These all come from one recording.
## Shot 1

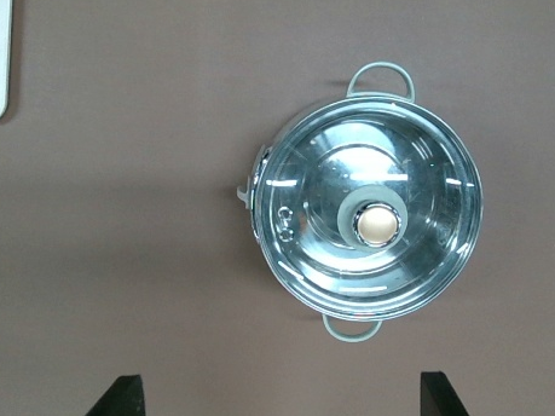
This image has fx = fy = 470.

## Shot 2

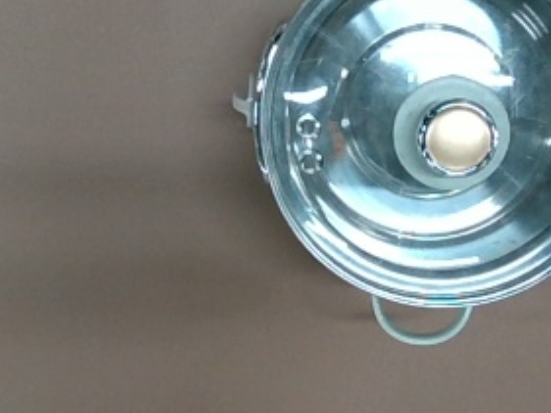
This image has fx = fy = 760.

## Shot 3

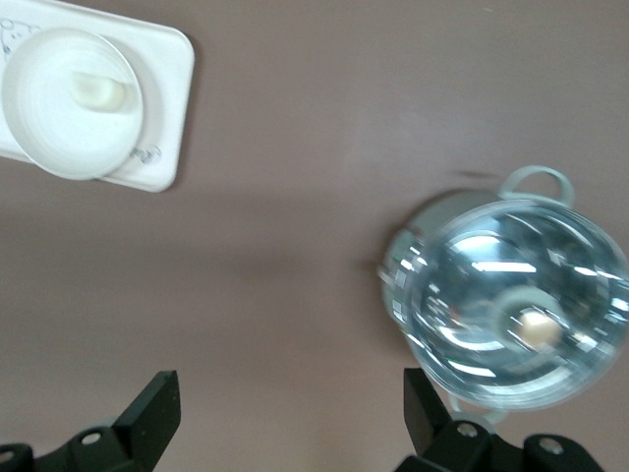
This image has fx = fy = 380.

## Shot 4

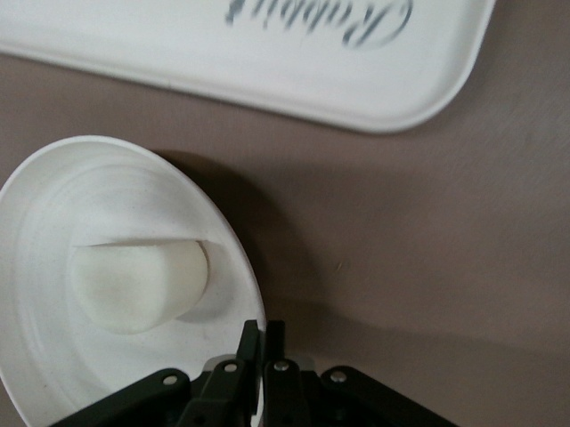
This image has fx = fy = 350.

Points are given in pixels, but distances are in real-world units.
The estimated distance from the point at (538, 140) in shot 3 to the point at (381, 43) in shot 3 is 25 cm.
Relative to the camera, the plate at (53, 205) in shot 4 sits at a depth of 19 cm.
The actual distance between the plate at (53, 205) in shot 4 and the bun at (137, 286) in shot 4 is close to 8 cm.
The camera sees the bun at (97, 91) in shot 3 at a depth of 50 cm.
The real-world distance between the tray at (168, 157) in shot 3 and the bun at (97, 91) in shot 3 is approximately 12 cm.
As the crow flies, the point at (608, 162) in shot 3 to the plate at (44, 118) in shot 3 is 78 cm.
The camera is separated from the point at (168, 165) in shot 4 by 16 cm.
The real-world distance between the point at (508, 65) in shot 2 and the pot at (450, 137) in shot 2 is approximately 16 cm.
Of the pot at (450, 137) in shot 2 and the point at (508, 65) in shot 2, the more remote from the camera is the point at (508, 65) in shot 2.
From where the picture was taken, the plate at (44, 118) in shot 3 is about 53 cm away.
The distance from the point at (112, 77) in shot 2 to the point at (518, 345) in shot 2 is 41 cm.
